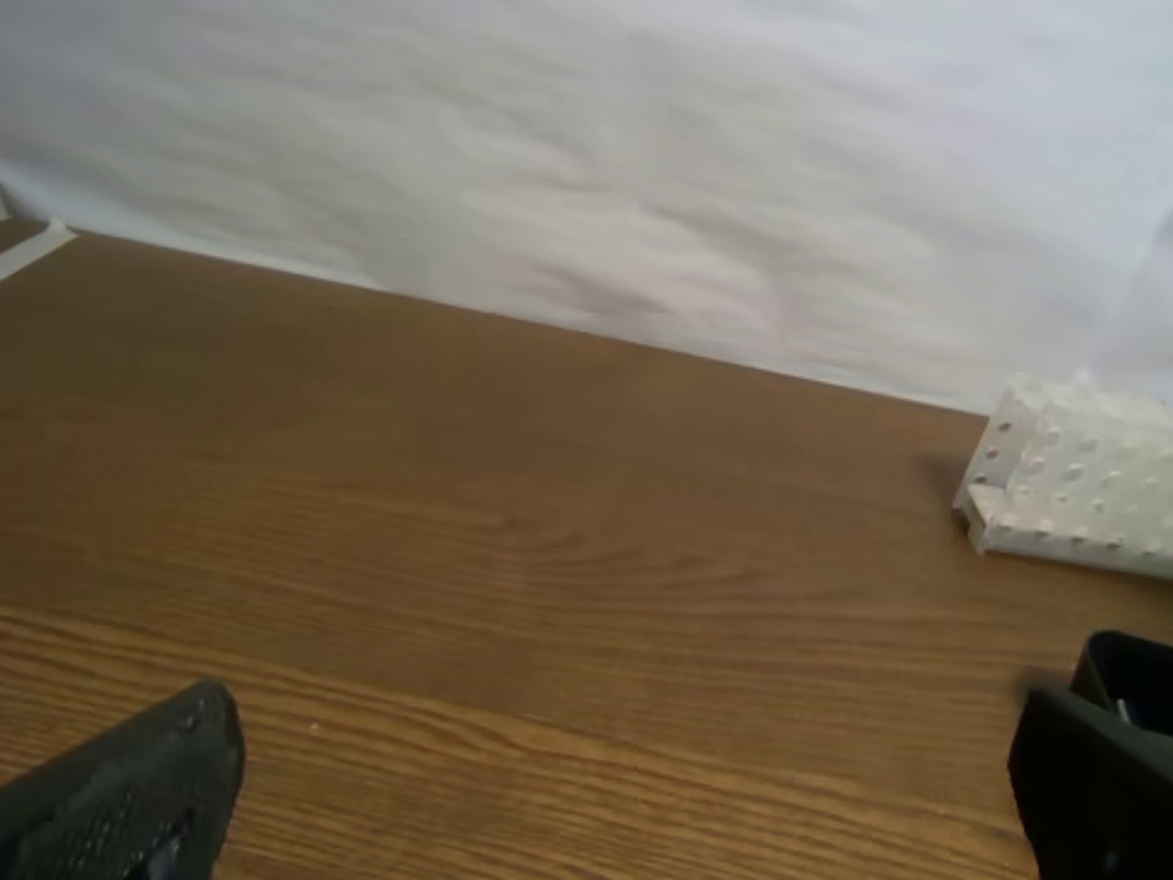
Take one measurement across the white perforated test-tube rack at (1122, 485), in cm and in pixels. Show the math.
Actual size ≈ 9.8 cm
Opposite edges: (1134, 571), (1163, 407)
Size in the image = √((1163 − 1134)² + (571 − 407)²) = 167 px
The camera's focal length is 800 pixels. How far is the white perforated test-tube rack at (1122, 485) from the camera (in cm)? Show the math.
Distance = focal length × actual size ÷ size in the image = 800 × 9.8 ÷ 167 = 46.9 cm
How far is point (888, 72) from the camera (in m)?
0.524
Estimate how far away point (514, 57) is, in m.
0.548
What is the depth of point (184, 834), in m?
0.088
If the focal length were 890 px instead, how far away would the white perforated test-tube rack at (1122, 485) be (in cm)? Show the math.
Distance = focal length × actual size ÷ size in the image = 890 × 9.8 ÷ 167 = 52.2 cm
